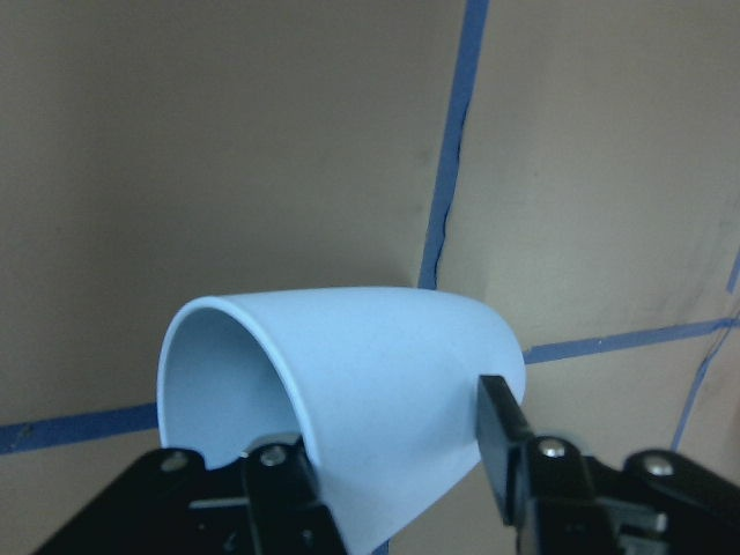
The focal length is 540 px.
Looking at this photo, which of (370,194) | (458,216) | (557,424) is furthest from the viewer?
(557,424)

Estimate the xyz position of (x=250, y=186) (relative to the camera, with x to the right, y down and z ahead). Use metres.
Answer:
(-0.041, -0.029, 0.174)

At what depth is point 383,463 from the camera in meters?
0.11

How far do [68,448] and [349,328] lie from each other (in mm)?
106

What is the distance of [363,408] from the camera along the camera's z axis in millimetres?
126

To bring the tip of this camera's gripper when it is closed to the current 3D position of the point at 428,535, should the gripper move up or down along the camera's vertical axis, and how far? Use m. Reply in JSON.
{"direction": "down", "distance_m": 0.097}

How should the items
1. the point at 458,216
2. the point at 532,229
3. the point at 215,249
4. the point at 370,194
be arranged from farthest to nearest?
the point at 532,229 > the point at 458,216 > the point at 370,194 > the point at 215,249

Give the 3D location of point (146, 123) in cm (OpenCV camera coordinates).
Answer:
(-6.6, -4.3, 15.3)

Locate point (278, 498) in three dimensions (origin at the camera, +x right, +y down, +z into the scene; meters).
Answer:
(-0.019, 0.041, 0.099)

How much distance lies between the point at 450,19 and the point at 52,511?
0.701 ft

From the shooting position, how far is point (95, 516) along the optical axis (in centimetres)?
9.1

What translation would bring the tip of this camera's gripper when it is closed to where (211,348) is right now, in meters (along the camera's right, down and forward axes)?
(-0.064, -0.016, 0.010)

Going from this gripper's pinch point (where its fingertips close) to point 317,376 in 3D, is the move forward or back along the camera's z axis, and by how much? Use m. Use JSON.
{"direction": "back", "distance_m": 0.037}

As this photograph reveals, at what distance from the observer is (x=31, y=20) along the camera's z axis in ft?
0.43

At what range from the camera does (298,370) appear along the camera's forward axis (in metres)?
0.12

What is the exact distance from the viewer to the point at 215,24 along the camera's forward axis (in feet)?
0.50

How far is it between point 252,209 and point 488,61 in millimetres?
105

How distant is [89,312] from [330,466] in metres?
0.10

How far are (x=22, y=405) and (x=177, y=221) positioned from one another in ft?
0.23

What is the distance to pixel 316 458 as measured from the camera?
11.3 centimetres

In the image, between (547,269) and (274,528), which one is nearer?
(274,528)

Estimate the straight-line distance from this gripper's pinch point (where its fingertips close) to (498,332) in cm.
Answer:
4.2

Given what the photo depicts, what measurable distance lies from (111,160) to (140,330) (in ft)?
0.18

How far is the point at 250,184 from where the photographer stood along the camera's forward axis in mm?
173

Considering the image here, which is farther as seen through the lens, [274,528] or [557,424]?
[557,424]

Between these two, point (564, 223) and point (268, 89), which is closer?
point (268, 89)

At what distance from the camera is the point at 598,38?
0.742 ft
